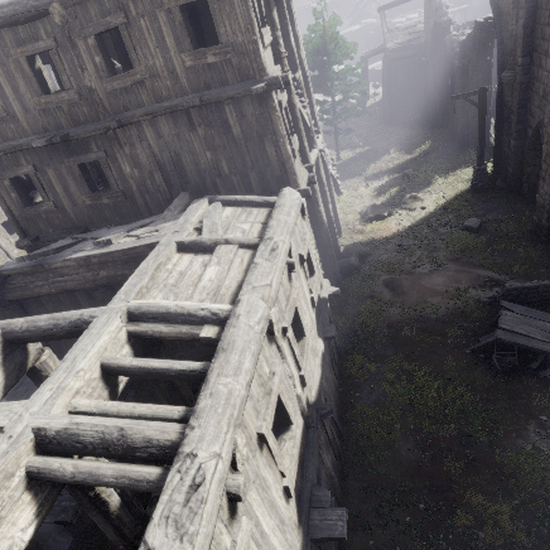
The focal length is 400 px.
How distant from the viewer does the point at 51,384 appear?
503 centimetres

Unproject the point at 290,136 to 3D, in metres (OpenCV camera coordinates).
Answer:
(0.49, -3.88, 11.78)

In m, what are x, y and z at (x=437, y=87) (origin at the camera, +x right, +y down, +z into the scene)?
(11.90, -13.54, 29.81)

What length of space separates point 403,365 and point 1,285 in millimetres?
10494

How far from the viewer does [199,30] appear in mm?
11991

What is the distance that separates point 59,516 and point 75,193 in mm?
9177

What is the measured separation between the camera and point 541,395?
32.6 ft

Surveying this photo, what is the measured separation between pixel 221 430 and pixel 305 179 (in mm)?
9236

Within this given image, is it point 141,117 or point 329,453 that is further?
point 141,117

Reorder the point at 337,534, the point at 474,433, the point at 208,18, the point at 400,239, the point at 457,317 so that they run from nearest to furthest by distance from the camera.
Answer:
the point at 337,534 → the point at 474,433 → the point at 208,18 → the point at 457,317 → the point at 400,239

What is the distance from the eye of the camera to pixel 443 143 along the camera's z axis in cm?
2771

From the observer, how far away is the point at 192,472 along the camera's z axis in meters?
3.57

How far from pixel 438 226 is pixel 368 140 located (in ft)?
50.9

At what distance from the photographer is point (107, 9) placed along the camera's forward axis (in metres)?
10.3

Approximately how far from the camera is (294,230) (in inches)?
342

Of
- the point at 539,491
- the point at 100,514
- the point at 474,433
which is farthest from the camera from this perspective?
the point at 474,433

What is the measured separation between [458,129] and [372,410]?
2261cm

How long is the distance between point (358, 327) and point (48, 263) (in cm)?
921

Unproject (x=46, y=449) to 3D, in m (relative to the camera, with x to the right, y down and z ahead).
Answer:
(-2.51, 1.94, 4.46)

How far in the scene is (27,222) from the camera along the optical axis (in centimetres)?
1367

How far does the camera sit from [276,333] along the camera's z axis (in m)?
6.13

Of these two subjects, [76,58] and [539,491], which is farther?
[76,58]

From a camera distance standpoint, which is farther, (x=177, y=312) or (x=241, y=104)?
(x=241, y=104)
